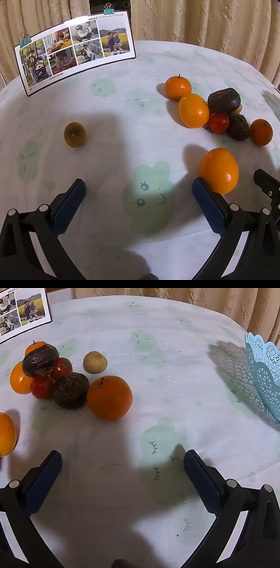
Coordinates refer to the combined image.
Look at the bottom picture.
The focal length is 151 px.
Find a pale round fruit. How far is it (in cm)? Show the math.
Location: (95, 363)
Edge pixels: (82, 362), (107, 362)
Size in pixels = 107 − 82 = 25 px
True size ≈ 2.9 cm
Depth = focal length × true size / size in pixels = 151 × 2.9 / 25 = 17.5 cm
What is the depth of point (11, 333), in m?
0.278
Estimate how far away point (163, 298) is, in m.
0.483
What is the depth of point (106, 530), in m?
0.081
